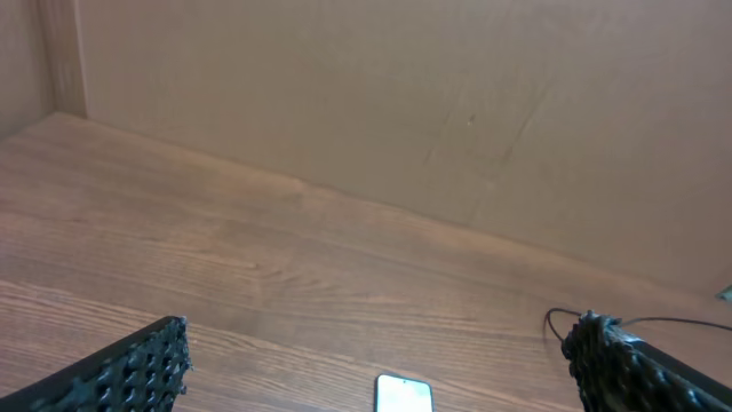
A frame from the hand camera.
The distance from the camera to the spot at pixel (520, 319) is 65.2 centimeters.
The distance from the camera to the spot at pixel (349, 283) is 59.9 centimeters.
The distance from the camera to the spot at pixel (471, 295) is 66.0 centimeters.
The distance from the camera to the spot at pixel (585, 300) is 74.7 centimeters.
